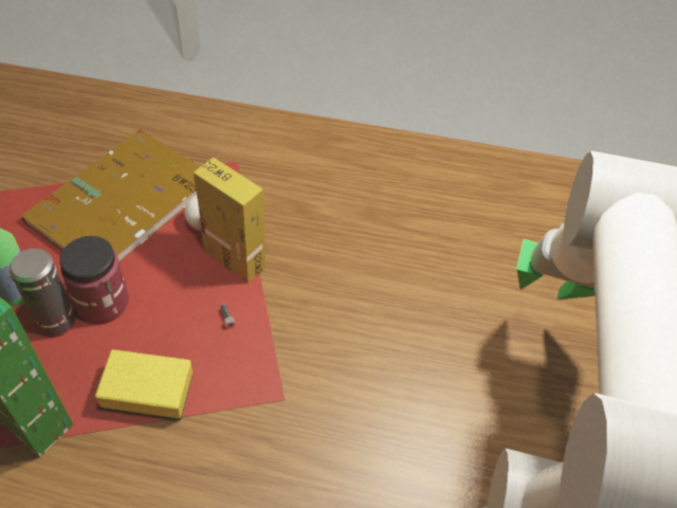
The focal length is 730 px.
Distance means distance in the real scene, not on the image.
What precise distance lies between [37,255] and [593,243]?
2.133 ft

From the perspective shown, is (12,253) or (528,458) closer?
(528,458)

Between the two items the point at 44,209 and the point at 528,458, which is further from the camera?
the point at 44,209

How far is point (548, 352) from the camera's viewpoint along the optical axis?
101.1 centimetres

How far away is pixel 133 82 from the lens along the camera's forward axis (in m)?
2.406

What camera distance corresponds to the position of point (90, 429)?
0.898 m

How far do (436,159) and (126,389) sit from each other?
640 mm

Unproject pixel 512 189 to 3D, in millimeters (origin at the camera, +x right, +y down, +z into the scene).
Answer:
(283, -104, 1200)

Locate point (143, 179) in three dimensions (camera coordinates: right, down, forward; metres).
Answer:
(-0.312, -0.119, 1.143)

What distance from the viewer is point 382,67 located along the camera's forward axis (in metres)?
2.521

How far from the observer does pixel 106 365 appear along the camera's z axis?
91.4 centimetres

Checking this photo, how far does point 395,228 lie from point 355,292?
14.0 centimetres

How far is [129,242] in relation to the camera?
3.487 feet

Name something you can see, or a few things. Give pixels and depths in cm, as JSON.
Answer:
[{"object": "book", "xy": [119, 196], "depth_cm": 111.8}, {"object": "jar", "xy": [94, 278], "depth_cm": 91.9}]

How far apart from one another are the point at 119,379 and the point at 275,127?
1.800 ft

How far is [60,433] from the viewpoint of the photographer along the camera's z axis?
0.883 metres

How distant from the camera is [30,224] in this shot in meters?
1.091
